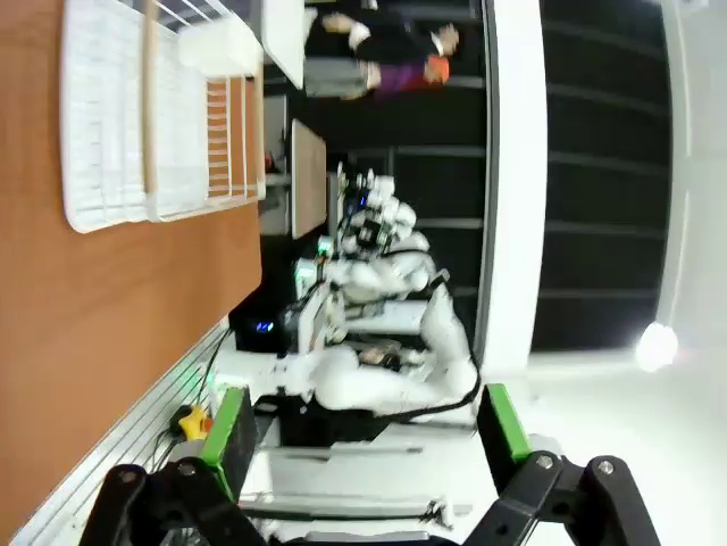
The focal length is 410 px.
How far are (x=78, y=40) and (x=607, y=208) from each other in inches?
169.43

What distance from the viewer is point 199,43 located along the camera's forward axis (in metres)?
0.532

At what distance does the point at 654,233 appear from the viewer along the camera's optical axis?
11.835 ft

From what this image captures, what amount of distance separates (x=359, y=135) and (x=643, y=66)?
10.197 feet

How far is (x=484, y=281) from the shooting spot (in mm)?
3945

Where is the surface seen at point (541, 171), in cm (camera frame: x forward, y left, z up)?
(348.7, -164.8, 99.8)

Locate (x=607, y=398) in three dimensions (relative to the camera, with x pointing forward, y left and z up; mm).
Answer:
(3230, -2249, -1101)

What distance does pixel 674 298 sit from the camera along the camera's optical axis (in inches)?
136.45

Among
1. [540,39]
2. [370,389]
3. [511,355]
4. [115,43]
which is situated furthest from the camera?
[511,355]

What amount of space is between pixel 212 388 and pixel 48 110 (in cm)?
83.7

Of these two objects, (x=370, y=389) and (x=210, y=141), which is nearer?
(x=210, y=141)

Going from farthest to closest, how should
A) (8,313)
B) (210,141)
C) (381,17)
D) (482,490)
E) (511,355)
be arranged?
(511,355), (482,490), (381,17), (210,141), (8,313)

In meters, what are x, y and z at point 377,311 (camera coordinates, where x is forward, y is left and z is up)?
(3.069, -0.108, -0.238)

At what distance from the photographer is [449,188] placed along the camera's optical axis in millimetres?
3807

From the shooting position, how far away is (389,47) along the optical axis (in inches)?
68.41

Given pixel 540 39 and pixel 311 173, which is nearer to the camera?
pixel 311 173

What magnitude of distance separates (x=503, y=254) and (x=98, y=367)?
3704 millimetres

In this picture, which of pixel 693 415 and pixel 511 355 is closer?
pixel 693 415

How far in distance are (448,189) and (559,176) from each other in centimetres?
110.6

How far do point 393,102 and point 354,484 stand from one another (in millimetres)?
3253

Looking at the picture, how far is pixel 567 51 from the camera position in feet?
10.558

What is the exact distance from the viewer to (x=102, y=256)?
18.26 inches

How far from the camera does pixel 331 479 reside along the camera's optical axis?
8.945ft
